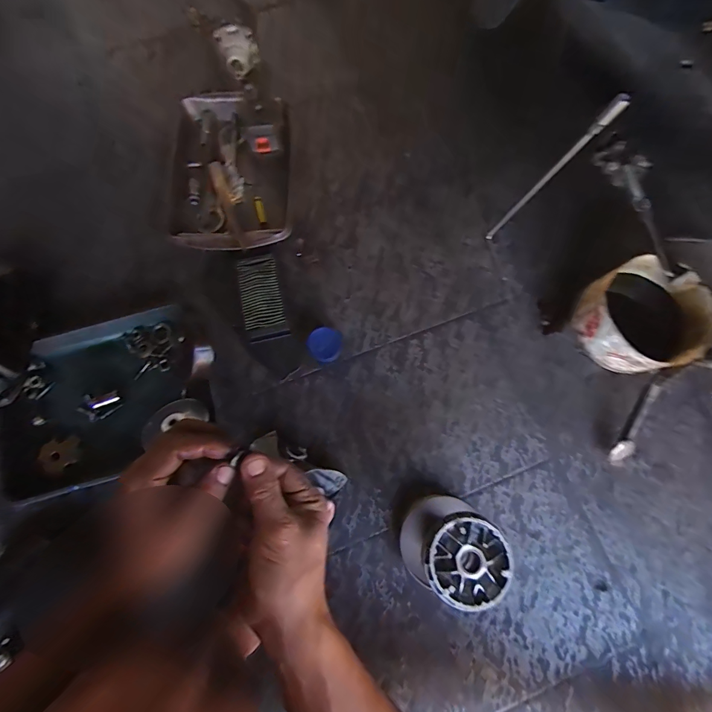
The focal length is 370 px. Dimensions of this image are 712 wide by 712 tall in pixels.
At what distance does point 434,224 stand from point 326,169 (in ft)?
0.824

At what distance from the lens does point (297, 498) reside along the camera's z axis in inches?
11.91

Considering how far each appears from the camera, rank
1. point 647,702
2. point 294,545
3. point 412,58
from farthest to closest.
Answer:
point 412,58
point 647,702
point 294,545

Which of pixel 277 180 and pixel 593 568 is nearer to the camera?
pixel 593 568

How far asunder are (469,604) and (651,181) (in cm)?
60.9

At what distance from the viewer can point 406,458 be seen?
645 mm

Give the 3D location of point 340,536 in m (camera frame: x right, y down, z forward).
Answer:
(-0.025, 0.299, 0.616)

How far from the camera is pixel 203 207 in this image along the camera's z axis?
2.428 feet

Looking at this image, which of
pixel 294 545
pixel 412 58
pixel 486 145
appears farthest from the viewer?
pixel 412 58

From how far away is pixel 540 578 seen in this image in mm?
600

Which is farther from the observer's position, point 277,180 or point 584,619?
point 277,180

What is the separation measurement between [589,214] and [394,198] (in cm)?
38.1

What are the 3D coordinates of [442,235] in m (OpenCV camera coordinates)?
(0.176, -0.244, 0.755)

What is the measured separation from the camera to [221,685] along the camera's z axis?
0.271m

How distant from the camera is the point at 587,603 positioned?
0.593 metres

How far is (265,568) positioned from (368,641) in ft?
1.441

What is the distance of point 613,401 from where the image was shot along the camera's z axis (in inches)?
26.53

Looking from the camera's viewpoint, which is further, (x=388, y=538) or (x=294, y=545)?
(x=388, y=538)

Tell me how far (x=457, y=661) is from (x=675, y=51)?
89.2 cm

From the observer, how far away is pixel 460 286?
28.51 inches

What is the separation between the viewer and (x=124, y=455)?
25.86 inches

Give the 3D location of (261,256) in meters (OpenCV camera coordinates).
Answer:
(-0.177, -0.186, 0.697)

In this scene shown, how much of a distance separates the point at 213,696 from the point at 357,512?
0.383m
